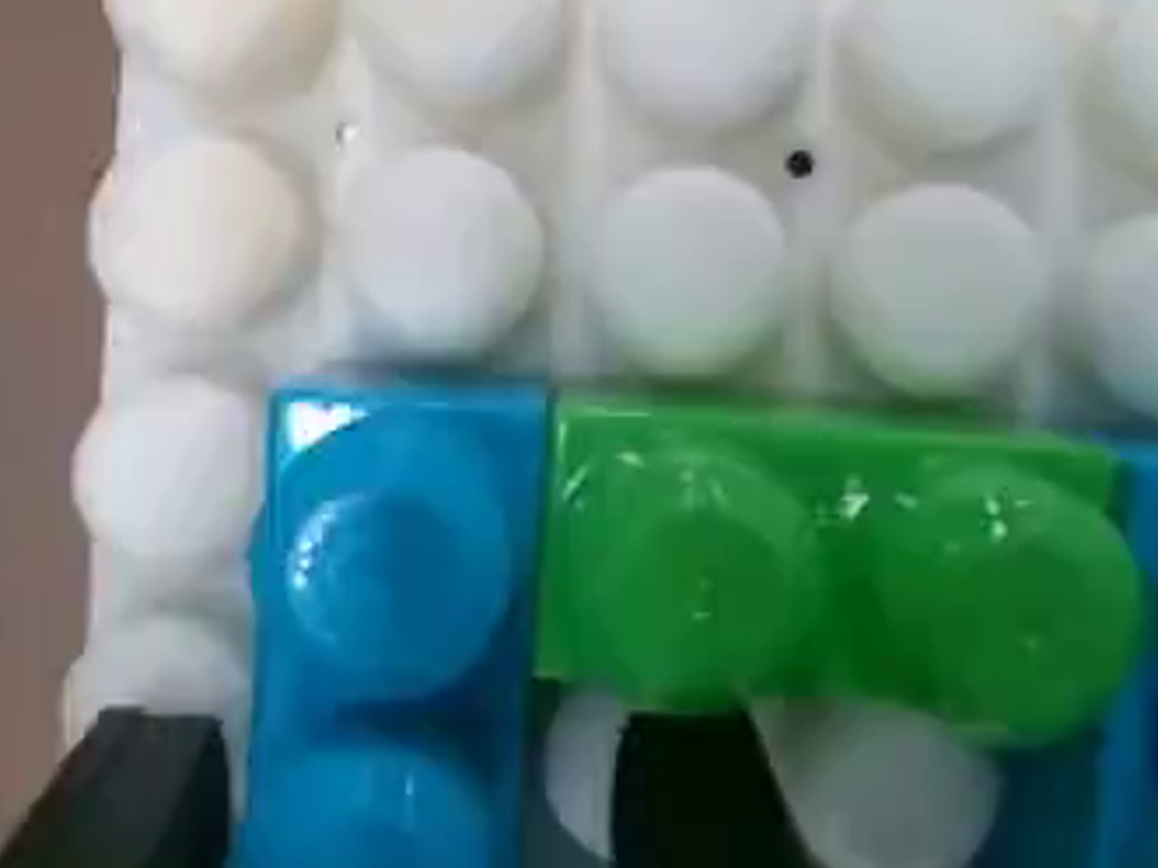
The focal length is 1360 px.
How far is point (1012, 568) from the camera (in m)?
0.130
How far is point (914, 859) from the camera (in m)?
0.173
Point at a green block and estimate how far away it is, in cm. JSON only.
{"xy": [739, 554], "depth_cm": 13.1}
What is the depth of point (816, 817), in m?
0.173
